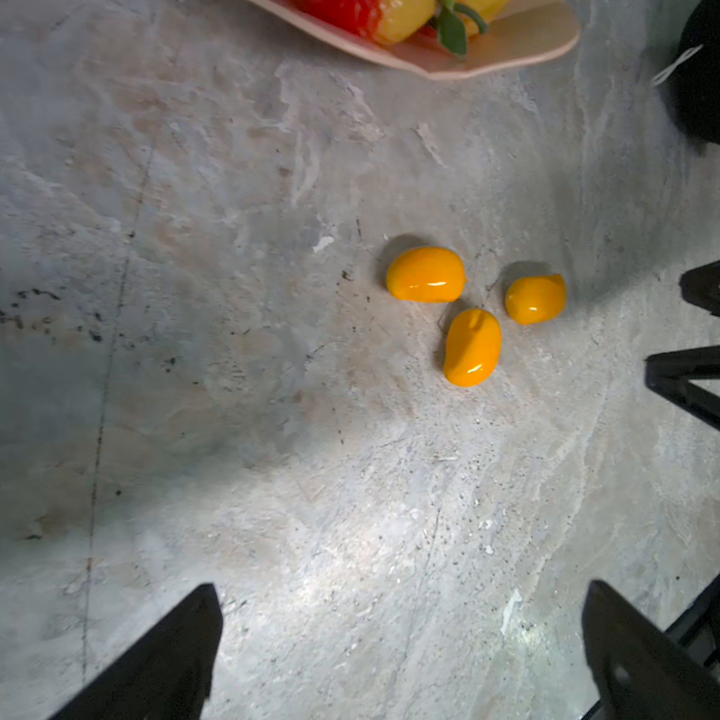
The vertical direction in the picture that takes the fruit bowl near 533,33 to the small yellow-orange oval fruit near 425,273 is down.
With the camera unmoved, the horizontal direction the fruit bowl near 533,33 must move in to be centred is left.
